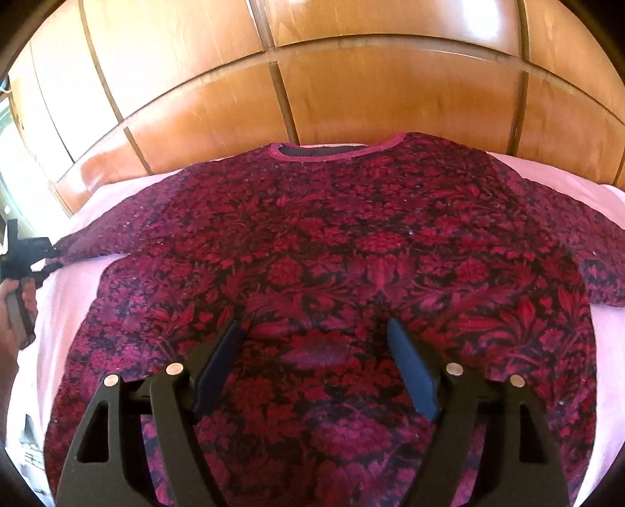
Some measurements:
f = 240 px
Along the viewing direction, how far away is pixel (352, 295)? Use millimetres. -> Looks like 129 mm.
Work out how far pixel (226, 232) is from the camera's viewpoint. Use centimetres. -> Around 19.2 cm.
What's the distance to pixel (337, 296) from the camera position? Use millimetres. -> 130 mm or so.
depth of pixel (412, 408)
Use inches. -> Around 3.3 in.
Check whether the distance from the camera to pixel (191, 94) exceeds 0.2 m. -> Yes.
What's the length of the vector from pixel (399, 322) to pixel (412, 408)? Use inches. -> Looks like 1.6 in.
